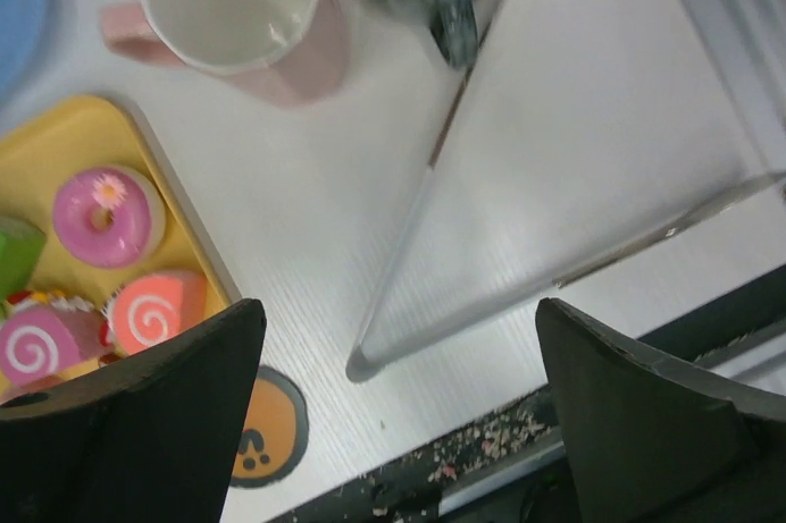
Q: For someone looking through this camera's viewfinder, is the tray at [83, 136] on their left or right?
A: Left.
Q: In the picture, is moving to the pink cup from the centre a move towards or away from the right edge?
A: Away from.
